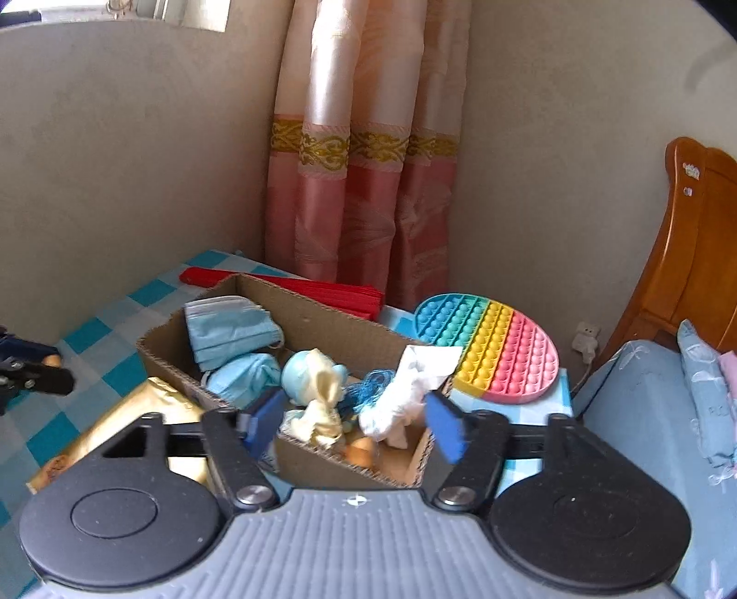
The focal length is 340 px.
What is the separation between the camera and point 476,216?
3.182 ft

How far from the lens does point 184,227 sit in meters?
0.456

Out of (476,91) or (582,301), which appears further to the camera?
(582,301)

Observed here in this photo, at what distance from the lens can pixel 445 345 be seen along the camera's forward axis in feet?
1.263

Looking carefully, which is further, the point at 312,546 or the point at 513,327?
the point at 513,327

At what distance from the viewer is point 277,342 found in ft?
1.052

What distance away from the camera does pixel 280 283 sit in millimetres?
434

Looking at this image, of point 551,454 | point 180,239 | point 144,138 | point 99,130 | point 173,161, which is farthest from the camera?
point 180,239

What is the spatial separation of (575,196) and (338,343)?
2.947 ft

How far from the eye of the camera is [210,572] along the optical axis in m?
0.036

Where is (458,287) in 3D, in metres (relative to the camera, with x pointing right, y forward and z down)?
(0.331, 1.100, -0.097)

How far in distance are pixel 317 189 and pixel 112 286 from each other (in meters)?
0.318

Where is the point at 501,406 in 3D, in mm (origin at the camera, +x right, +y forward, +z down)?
(149, 328, 94)

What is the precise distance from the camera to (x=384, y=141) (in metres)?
0.501

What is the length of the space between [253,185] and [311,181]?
0.167 m

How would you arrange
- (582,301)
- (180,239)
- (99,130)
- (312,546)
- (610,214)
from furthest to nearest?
(582,301)
(610,214)
(180,239)
(99,130)
(312,546)

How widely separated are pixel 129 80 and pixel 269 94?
291mm

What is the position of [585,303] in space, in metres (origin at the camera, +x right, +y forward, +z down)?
(0.738, 0.940, -0.044)

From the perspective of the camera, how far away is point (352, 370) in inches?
12.78

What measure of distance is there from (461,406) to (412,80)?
0.482 m

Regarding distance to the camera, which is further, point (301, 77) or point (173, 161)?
point (301, 77)

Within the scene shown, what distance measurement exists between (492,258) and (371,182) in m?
0.616

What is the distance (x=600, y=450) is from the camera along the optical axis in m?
0.065
